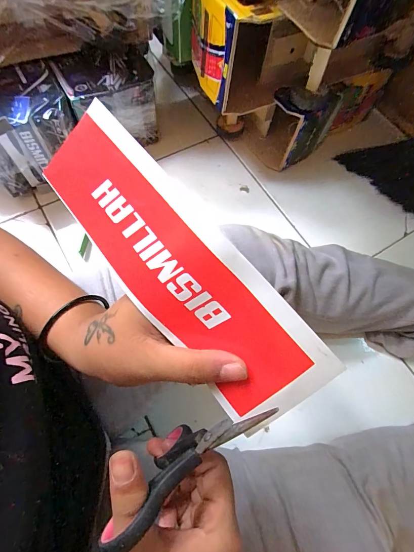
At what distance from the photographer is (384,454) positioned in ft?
1.18

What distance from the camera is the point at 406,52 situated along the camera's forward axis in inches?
21.64

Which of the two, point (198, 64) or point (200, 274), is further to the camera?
point (198, 64)

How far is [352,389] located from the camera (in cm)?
46.8

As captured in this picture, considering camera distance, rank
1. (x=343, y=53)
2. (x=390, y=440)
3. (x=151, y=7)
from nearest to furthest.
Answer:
1. (x=390, y=440)
2. (x=151, y=7)
3. (x=343, y=53)

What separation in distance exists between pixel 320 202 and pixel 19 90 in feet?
1.85

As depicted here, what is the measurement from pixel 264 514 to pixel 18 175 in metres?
0.60

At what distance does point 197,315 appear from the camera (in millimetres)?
164

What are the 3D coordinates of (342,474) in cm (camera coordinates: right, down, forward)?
(15.2, 22.1, 33.0)

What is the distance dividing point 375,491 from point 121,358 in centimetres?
33.3

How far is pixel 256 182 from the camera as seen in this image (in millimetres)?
619

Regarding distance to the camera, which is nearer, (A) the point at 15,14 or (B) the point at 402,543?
(B) the point at 402,543

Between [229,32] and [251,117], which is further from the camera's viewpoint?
[251,117]

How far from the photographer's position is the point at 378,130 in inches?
28.98

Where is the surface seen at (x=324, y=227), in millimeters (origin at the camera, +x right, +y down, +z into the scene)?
(234, -98, 590)

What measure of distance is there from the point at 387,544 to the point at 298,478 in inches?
3.69

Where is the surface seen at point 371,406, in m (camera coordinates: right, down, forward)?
(0.255, 0.202, 0.457)

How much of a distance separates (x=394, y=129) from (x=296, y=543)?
0.88 m

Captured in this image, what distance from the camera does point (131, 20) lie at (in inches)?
17.88

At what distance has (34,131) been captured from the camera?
1.496 feet

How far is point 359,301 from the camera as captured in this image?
0.43 m

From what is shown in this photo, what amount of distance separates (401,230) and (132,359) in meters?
0.63

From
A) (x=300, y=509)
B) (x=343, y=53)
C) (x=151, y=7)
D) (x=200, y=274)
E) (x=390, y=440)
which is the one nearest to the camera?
(x=200, y=274)
